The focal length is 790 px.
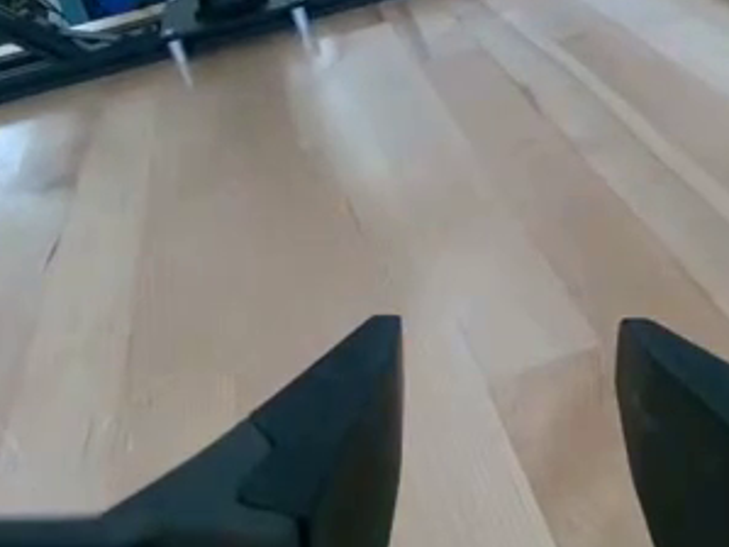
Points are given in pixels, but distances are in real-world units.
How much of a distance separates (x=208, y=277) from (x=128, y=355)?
5.8 centimetres

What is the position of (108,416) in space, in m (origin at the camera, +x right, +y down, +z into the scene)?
(-0.107, 0.060, 0.351)

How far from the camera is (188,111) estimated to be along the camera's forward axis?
0.609m

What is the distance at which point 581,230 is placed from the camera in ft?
1.197

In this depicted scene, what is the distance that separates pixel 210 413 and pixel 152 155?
279 millimetres

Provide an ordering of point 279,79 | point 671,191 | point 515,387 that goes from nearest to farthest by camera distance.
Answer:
point 515,387, point 671,191, point 279,79

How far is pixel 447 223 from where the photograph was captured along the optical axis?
0.398m

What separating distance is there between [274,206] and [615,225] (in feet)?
0.639

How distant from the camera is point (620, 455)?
26.2cm

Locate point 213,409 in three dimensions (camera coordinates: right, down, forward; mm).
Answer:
(-60, 55, 336)

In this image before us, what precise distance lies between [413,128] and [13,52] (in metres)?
0.466

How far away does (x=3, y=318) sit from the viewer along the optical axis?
435 millimetres

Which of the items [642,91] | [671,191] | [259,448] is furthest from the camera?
[642,91]

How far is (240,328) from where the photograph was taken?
37.5 centimetres

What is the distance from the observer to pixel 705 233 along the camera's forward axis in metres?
0.339

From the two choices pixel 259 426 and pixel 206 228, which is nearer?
pixel 259 426

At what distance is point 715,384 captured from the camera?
79mm

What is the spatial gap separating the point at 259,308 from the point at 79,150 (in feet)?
0.949

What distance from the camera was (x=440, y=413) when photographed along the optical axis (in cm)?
29.9

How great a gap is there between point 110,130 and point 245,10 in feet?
0.556

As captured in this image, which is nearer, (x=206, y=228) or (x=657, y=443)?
(x=657, y=443)

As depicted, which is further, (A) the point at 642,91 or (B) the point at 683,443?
(A) the point at 642,91

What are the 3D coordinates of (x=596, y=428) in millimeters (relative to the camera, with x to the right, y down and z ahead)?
(82, 54, 273)
